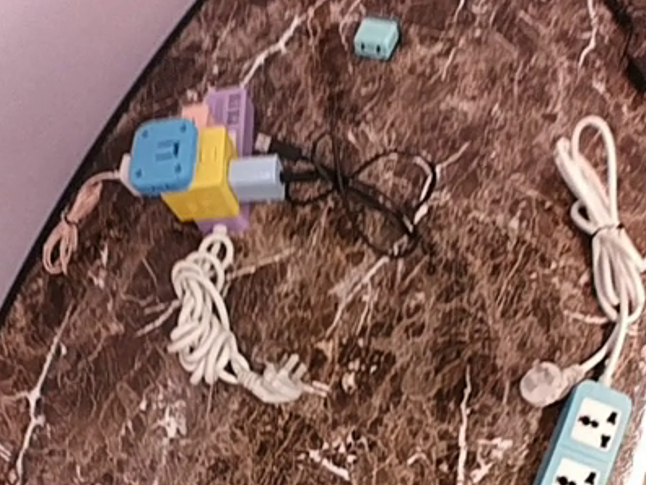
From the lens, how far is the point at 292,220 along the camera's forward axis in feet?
1.727

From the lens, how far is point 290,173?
18.94 inches

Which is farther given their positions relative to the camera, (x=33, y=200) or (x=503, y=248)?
(x=33, y=200)

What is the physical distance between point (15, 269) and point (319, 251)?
35.9cm

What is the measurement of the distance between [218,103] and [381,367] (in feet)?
1.037

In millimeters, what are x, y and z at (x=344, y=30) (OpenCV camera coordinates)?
(23, -251, 629)

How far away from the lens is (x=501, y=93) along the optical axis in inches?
21.71

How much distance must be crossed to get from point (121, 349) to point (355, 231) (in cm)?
24.6

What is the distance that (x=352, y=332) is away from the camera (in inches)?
18.43

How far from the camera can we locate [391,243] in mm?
498

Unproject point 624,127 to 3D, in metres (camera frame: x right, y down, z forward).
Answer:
(0.307, -0.124, 0.511)

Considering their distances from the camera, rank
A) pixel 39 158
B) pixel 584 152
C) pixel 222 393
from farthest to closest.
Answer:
pixel 39 158 > pixel 584 152 > pixel 222 393

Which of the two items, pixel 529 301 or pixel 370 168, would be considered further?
pixel 370 168

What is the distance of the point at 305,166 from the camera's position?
54.9 cm

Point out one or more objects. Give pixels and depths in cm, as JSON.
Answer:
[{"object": "plug", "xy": [293, 378], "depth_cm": 43.9}]

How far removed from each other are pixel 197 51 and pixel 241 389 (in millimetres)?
421

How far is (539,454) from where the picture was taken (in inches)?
15.58

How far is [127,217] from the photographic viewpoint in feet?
1.852
